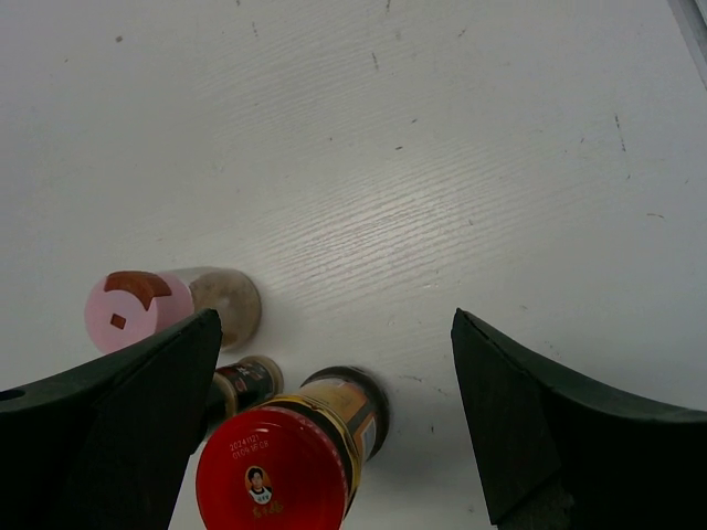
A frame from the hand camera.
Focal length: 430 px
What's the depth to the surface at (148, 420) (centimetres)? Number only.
9.7
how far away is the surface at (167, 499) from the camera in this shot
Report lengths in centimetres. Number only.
10.8
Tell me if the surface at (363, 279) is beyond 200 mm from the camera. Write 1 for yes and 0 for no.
1
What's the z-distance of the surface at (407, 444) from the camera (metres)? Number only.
0.295
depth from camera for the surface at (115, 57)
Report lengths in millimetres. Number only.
368
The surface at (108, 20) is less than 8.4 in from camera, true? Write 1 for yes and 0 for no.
0
